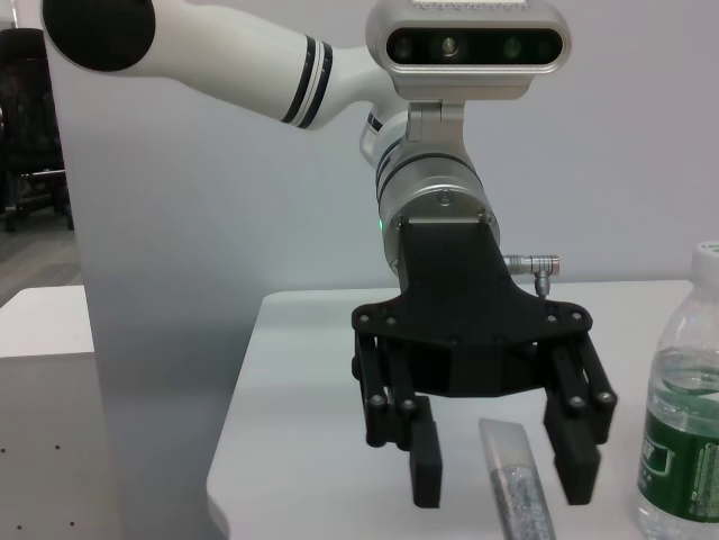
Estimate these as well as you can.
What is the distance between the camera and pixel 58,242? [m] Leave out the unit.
3.861
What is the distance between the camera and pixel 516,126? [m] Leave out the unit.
0.801
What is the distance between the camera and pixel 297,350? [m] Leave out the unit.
0.667
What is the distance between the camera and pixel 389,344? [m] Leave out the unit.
0.270
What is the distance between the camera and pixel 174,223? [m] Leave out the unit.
0.800
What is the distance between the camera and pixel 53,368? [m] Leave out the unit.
1.194
